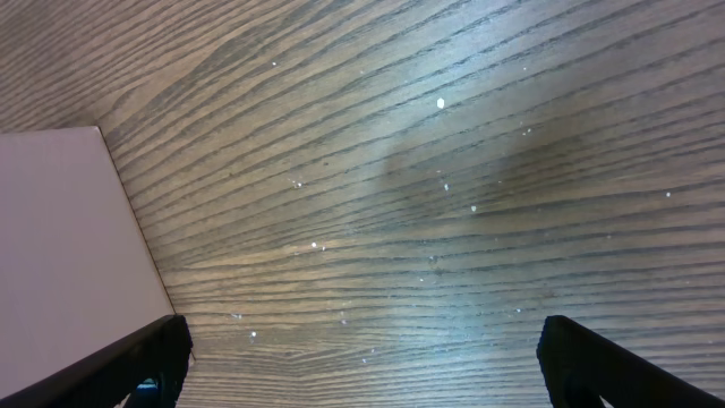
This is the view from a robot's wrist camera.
Input: Tell me how far into the scene point x=284, y=125 sits, measured from the camera. Measure in cm. Reply in plain English.
Output: The camera is 20.0 cm from point x=284, y=125.
Input: For the log: distance between point x=299, y=227 and point x=343, y=19 (cm)? Reply in plain English.
Output: About 11.3 cm.
Input: Determine whether point x=528, y=232 is positioned at a distance of less than 40 cm from the camera. Answer yes or no.
Output: yes
Input: What's the distance between point x=85, y=265 and point x=284, y=125 (cm)? Reply in plain English.
Output: I get 14.9 cm.
Input: Which object lies further away from the lens, point x=431, y=117 or point x=85, y=265? Reply in plain English.
Output: Point x=85, y=265 sits farther back.
